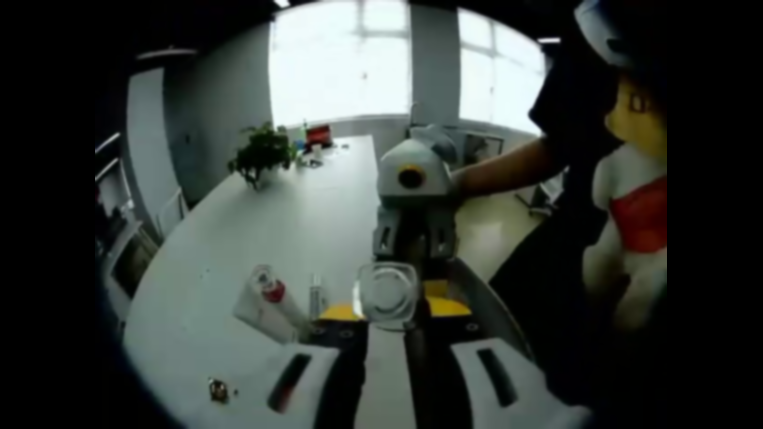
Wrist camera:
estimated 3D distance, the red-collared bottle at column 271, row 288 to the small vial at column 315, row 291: 0.132 m
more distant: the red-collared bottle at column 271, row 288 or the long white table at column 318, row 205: the long white table
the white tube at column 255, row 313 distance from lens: 0.184 m
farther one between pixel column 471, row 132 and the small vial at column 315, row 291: pixel column 471, row 132
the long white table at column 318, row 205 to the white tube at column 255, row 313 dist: 0.542 m
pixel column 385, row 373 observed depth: 0.240 m
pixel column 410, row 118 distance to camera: 2.100 m
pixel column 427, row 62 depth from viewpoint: 1.710 m
